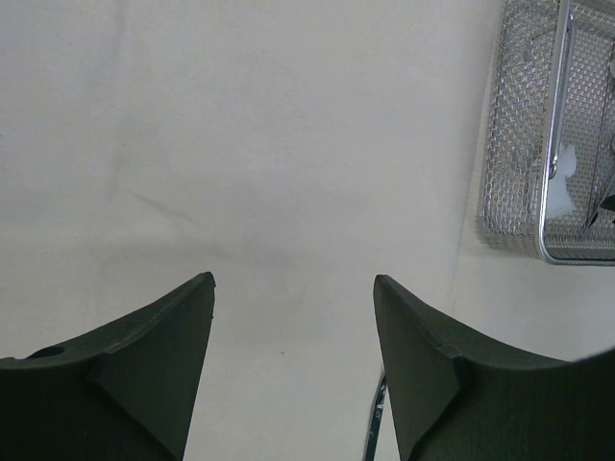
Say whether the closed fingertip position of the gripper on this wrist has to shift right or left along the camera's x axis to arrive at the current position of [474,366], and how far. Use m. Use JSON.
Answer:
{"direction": "right", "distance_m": 0.033}

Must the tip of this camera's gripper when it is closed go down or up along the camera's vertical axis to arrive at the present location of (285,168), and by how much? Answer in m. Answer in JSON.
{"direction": "up", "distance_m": 0.067}

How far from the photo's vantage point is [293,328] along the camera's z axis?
293mm

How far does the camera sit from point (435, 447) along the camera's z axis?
0.257 feet

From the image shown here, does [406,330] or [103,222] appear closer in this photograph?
[406,330]

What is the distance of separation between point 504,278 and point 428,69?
0.693 feet

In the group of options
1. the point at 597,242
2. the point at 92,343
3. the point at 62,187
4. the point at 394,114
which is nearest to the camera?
the point at 92,343

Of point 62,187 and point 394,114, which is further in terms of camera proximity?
point 394,114

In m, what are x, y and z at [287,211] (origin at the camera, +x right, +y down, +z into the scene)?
(-0.017, -0.017, 0.279)

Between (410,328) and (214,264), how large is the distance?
7.60 inches

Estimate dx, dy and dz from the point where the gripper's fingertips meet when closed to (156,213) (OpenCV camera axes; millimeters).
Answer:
(-95, -33, 97)

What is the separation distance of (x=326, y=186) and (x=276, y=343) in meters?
0.126

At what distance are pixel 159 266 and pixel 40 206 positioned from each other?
77mm

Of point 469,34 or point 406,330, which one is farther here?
point 469,34

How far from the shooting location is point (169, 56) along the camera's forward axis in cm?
23.8

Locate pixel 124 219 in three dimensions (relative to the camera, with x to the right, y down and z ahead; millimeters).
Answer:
(-119, -10, 240)

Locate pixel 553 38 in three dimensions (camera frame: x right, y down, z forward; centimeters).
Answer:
(18.2, -14.7, 27.9)

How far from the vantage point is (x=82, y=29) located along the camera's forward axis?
21.9 cm

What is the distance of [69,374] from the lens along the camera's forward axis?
60mm

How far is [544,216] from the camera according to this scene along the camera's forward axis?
28.2cm

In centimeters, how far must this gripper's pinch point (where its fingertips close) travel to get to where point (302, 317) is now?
15.2

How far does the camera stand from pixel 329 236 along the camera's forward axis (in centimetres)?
29.4

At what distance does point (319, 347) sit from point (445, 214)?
0.159 meters

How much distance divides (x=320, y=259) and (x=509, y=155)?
0.183m

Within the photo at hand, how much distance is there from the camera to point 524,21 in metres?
0.306

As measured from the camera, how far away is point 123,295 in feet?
0.803

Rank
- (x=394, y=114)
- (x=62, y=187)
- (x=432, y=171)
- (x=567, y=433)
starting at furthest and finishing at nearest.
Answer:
(x=432, y=171), (x=394, y=114), (x=62, y=187), (x=567, y=433)
